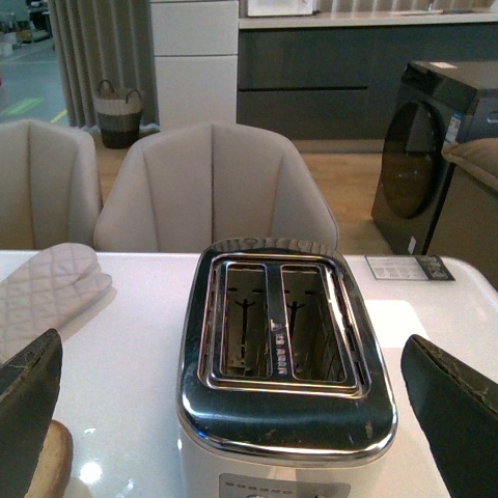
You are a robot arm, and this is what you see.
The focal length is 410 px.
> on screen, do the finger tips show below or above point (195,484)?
Above
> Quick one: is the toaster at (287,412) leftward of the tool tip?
No
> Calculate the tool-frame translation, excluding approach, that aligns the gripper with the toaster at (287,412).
Right 2.0 inches and down 6.0 inches
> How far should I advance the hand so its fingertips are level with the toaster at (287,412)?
4.1 inches
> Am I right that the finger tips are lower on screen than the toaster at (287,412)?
No
